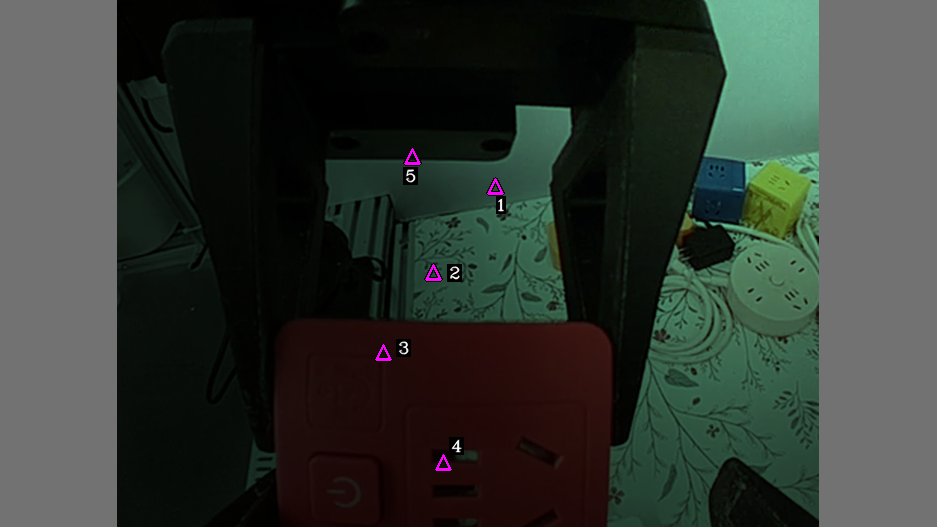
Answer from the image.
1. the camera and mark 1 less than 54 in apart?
Yes.
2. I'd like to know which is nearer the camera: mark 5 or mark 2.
Mark 5.
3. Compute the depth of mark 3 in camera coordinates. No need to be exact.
3 in.
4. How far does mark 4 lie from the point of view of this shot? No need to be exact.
3 in.
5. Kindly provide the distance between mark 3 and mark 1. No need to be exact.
25 in.
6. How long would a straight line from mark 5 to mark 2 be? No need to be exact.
18 in.
